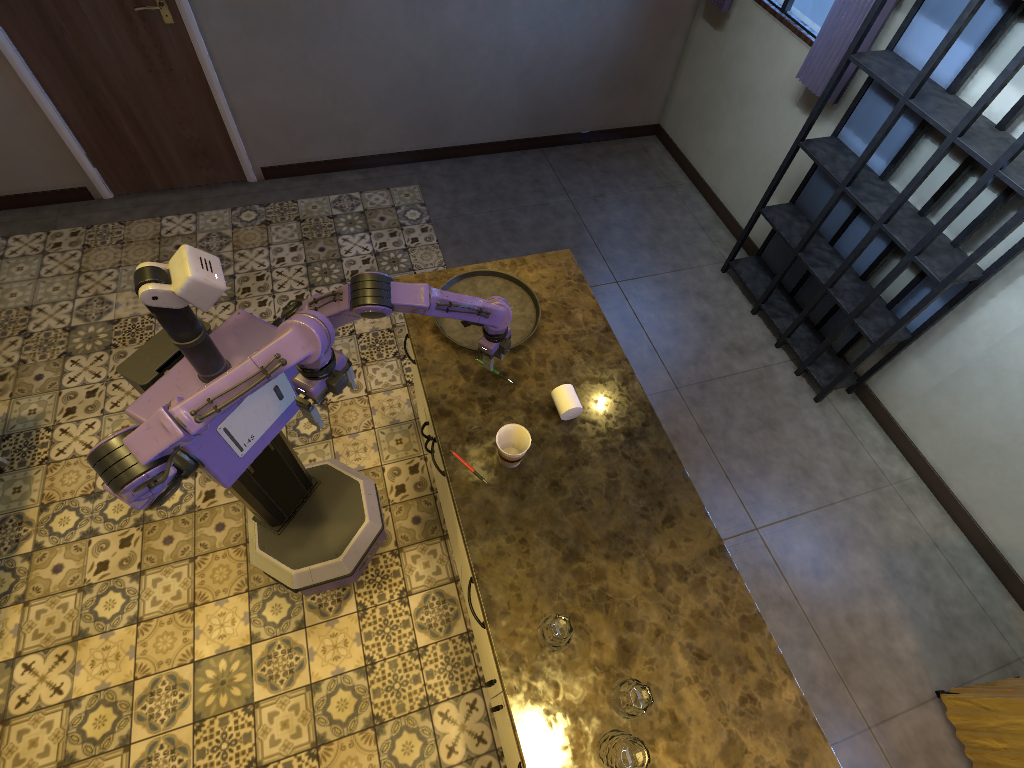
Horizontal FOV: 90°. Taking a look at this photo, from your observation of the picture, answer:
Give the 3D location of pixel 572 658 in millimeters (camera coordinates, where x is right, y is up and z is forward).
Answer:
(135, -614, 1150)

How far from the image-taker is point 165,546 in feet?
6.985

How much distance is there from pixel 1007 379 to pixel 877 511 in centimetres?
77.6

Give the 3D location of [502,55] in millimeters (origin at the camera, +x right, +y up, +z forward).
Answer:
(-60, 2075, 3247)

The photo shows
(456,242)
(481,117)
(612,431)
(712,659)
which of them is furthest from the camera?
(481,117)

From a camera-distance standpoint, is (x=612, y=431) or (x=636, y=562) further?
(x=612, y=431)

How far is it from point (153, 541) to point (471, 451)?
5.346 feet

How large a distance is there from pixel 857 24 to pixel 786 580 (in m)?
2.502

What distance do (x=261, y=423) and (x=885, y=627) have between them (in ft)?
8.403

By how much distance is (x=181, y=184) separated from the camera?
3298 millimetres

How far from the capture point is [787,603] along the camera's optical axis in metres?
2.203

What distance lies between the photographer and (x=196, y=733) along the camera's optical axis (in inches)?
70.94

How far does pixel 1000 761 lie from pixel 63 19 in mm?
5010

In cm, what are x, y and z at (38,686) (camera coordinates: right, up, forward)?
(-169.4, -108.2, 183.9)

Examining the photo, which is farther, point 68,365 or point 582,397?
point 68,365

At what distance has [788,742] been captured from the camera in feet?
3.595

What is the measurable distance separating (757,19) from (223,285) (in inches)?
133.34

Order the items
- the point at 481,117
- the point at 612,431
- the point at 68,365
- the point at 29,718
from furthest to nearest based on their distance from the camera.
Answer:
1. the point at 481,117
2. the point at 68,365
3. the point at 29,718
4. the point at 612,431

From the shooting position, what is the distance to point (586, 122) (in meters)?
3.827

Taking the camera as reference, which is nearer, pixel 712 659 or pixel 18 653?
pixel 712 659

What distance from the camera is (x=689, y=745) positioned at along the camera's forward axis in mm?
1079

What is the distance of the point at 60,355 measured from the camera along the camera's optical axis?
8.465ft

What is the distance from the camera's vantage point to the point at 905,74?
2.141m
